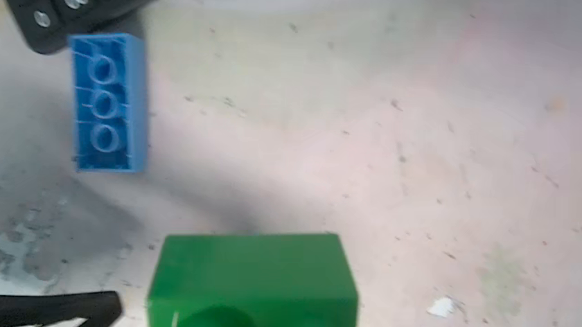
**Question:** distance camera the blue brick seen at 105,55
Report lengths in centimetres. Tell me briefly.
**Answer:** From the lens, the blue brick seen at 105,55 is about 23.8 centimetres away.

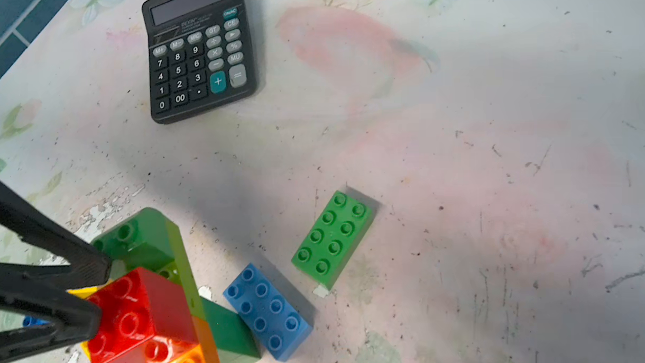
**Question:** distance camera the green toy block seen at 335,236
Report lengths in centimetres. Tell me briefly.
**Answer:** From the lens, the green toy block seen at 335,236 is about 26.8 centimetres away.

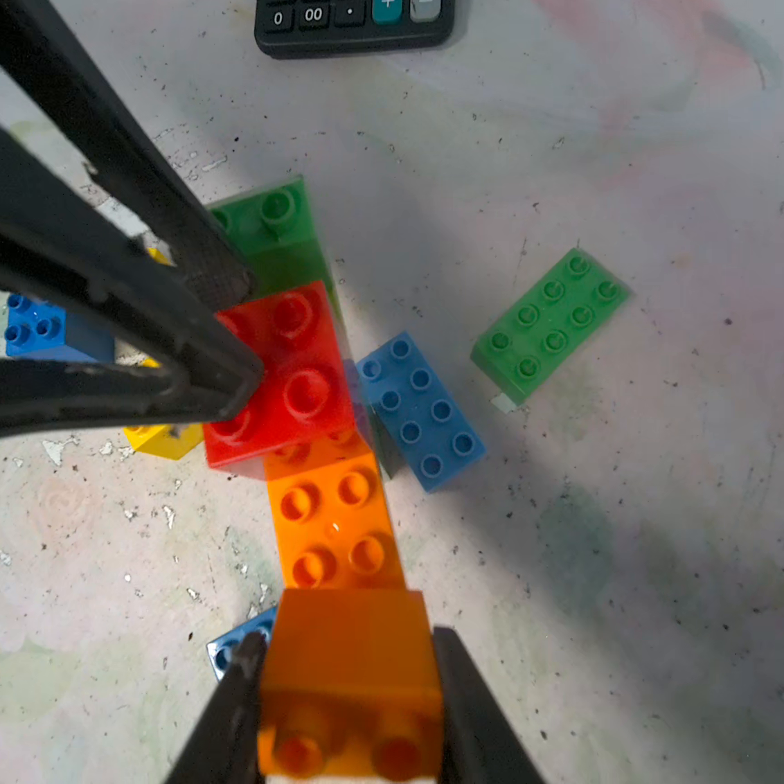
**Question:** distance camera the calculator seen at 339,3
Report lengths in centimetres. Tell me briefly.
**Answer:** From the lens, the calculator seen at 339,3 is about 28.1 centimetres away.

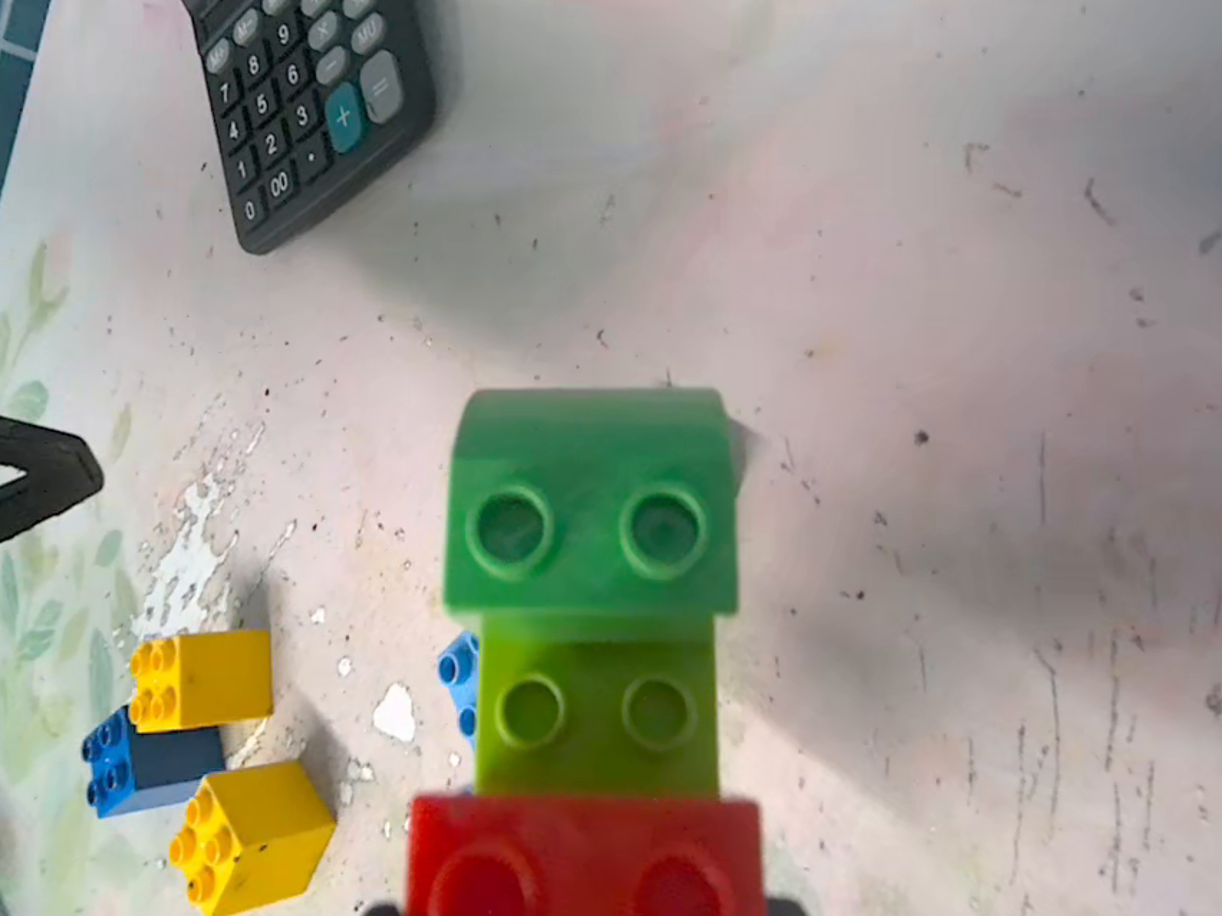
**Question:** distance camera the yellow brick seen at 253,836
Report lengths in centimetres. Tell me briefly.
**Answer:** From the lens, the yellow brick seen at 253,836 is about 32.5 centimetres away.

